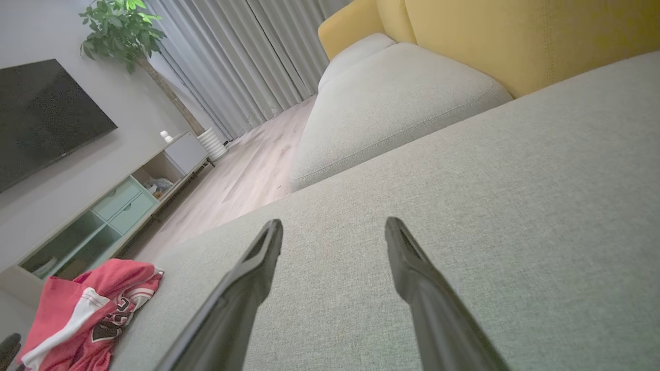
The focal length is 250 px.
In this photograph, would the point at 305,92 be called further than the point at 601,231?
Yes

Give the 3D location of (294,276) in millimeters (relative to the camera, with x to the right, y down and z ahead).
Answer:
(-41, 80, 293)

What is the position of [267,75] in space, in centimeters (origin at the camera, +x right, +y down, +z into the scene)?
(-87.2, -182.1, 349.8)

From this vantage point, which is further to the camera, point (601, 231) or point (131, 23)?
point (131, 23)

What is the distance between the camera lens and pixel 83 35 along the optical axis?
7.991 ft

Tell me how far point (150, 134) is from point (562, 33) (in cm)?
345.3

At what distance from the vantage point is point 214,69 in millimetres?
3483

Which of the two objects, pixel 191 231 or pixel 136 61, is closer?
pixel 191 231

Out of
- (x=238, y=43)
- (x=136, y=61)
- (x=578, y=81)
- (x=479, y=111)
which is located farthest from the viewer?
(x=238, y=43)

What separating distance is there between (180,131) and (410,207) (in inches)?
145.19

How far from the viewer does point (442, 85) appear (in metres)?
0.593

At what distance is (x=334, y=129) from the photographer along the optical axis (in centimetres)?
70.2

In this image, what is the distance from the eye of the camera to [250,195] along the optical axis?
1.746 metres

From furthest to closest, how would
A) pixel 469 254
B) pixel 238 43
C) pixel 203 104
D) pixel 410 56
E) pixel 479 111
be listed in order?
pixel 203 104 → pixel 238 43 → pixel 410 56 → pixel 479 111 → pixel 469 254

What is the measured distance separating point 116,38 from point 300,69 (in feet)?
6.723

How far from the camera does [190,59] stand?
11.222 ft

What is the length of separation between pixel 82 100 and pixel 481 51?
309.1 cm

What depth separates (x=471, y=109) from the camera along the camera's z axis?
0.523 m

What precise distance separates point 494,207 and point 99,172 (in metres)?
2.990

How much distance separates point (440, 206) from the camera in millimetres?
264

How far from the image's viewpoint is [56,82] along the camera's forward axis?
202.4 cm

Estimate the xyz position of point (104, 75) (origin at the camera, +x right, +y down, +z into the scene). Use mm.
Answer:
(-2340, -1368, 2535)

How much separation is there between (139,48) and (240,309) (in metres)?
3.852
